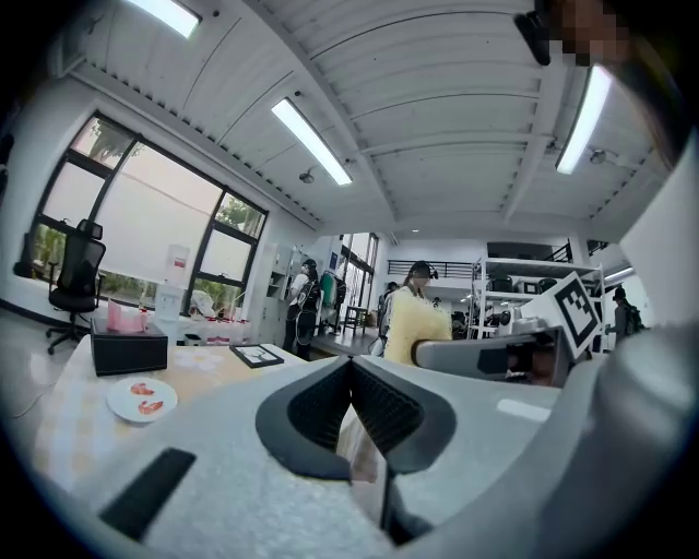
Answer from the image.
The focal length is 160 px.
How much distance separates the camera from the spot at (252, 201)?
2.81m

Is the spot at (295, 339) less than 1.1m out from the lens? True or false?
False

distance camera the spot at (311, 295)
2.30m

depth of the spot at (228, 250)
2.54m

